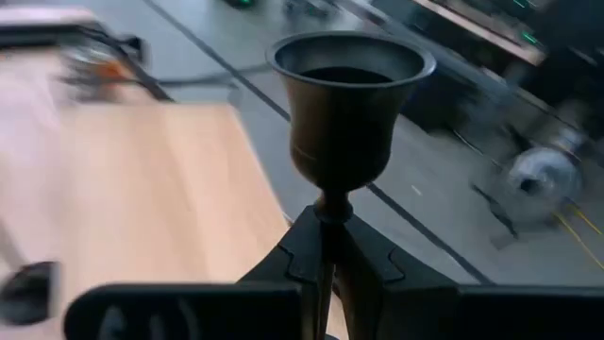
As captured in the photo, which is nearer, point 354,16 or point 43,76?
point 43,76

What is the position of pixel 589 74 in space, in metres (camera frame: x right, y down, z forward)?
(2.359, -0.768, 2.489)

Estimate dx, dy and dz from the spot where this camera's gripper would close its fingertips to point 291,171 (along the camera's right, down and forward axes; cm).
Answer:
(-6.7, -0.1, 176.6)

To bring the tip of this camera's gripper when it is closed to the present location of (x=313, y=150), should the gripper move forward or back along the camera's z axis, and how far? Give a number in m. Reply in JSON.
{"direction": "back", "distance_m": 0.029}

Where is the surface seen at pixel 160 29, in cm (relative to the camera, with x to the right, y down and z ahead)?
(-120.1, -119.4, 262.8)

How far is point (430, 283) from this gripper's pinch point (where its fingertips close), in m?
0.05

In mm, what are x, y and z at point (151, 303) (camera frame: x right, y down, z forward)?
(-17, 15, 34)

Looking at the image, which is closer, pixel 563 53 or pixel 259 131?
pixel 259 131

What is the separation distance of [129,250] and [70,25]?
0.70m

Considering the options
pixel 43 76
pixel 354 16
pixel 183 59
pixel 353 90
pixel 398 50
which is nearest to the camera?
pixel 353 90

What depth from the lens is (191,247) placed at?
0.902 feet

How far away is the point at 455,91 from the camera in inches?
102.84

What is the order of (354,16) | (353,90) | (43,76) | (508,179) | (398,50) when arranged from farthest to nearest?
1. (354,16)
2. (508,179)
3. (43,76)
4. (398,50)
5. (353,90)

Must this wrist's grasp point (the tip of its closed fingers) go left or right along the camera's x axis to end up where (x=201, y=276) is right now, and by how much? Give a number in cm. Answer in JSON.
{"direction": "left", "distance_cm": 9.4}

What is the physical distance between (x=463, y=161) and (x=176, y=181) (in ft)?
8.81

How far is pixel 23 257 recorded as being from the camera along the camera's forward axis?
0.36 metres

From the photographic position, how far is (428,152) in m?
2.49

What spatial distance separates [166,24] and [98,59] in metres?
2.60

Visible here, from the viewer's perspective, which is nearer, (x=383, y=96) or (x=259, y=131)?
(x=383, y=96)

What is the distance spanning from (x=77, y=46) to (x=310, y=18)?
3515 millimetres

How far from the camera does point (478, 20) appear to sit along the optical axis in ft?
7.55

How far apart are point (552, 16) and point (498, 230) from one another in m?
1.66

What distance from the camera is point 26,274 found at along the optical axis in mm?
341

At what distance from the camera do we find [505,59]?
235.2 centimetres

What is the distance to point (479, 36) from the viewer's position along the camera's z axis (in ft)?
7.91

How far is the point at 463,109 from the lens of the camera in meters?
2.68

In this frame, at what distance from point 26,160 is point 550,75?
351.1 centimetres
